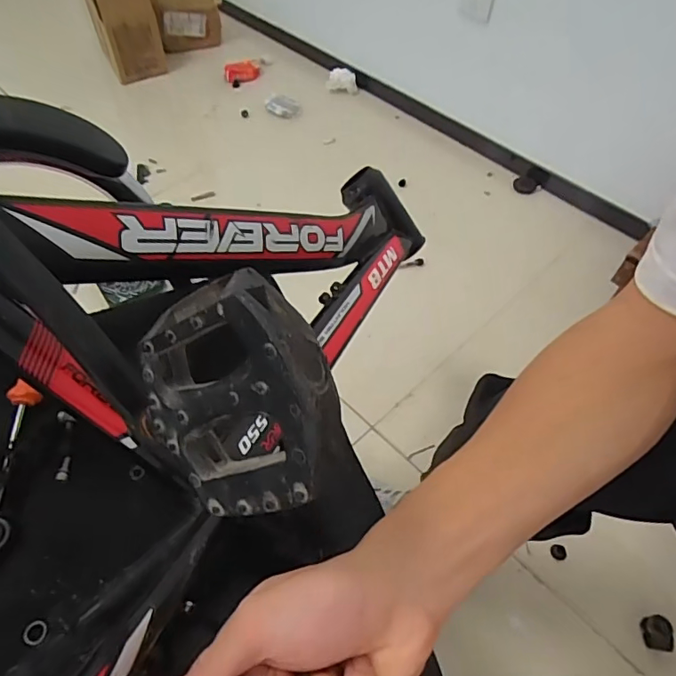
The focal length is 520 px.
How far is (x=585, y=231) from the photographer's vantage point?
118.8 cm

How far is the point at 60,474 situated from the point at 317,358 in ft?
0.967

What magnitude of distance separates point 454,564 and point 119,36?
1609 millimetres

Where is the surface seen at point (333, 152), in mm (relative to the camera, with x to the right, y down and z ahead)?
(-13, -497, 1387)

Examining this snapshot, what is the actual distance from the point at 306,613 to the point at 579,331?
0.238 metres

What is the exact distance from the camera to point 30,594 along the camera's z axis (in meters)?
0.345

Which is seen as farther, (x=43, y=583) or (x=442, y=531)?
(x=43, y=583)

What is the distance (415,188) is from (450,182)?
0.093 metres

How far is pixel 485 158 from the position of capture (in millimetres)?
1356

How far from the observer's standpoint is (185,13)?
1.415 m

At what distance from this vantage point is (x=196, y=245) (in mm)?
390

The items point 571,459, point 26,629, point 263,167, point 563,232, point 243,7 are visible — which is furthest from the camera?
point 243,7

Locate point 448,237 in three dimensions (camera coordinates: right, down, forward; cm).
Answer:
(26.2, -23.8, 124.1)

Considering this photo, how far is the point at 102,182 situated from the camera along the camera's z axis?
1.272ft

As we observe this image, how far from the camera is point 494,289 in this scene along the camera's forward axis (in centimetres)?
114.7

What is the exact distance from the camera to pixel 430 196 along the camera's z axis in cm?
130.8

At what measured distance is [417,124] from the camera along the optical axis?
1404 mm

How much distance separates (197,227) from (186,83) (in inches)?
49.56

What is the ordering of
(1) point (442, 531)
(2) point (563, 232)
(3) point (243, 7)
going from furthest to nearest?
(3) point (243, 7)
(2) point (563, 232)
(1) point (442, 531)

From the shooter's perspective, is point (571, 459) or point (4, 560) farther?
point (4, 560)

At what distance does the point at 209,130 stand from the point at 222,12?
52.1 centimetres

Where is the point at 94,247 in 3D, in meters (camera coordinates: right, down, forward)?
(-0.155, -0.058, 0.324)
